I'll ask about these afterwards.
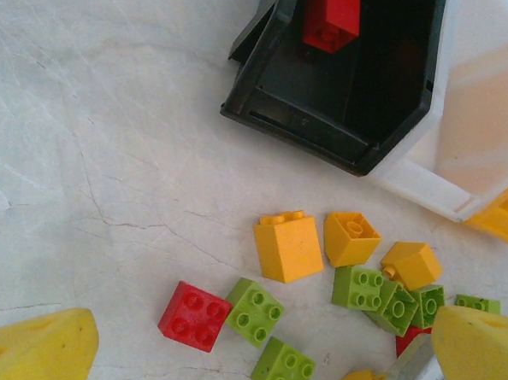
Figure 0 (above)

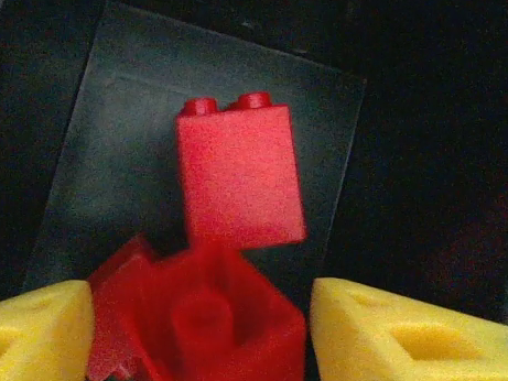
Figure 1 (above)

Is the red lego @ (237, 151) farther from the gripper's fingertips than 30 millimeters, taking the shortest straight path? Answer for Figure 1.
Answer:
yes
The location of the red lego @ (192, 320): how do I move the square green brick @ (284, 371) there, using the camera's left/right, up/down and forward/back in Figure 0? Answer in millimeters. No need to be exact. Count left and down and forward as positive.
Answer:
+56, -44, -25
